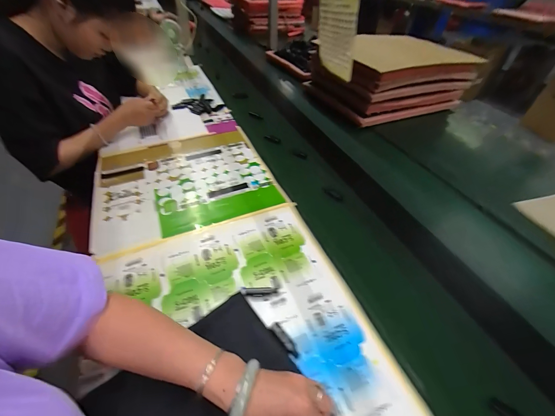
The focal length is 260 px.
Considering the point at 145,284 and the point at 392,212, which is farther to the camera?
the point at 392,212

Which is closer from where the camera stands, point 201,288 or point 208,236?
point 201,288

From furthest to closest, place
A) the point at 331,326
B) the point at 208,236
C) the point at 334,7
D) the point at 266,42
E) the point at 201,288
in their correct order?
the point at 266,42, the point at 208,236, the point at 201,288, the point at 331,326, the point at 334,7

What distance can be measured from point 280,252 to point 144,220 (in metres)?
0.297

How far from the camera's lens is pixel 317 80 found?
101.2 cm

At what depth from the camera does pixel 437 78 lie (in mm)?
875

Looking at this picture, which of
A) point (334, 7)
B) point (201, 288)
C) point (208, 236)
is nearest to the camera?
point (334, 7)

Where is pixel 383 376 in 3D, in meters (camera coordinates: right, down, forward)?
(0.144, 0.229, 0.360)

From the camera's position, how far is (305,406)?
0.274 m

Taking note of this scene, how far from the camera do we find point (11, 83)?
0.596 m

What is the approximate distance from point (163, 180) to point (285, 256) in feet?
1.183

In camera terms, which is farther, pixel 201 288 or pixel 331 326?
pixel 201 288

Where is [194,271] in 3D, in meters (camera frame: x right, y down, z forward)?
(-0.149, 0.113, 0.473)

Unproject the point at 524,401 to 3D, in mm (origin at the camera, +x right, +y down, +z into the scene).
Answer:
(374, 293, 401)

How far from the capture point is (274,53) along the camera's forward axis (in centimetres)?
129.3

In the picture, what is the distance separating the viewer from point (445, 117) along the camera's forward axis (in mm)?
1024

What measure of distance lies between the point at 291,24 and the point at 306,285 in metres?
1.770

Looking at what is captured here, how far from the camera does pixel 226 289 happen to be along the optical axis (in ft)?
1.462

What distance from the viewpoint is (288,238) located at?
522mm

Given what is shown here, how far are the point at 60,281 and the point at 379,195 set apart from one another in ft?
2.097

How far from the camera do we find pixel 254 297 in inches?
16.99

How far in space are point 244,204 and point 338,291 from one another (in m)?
0.268

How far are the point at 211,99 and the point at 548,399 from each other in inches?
41.92
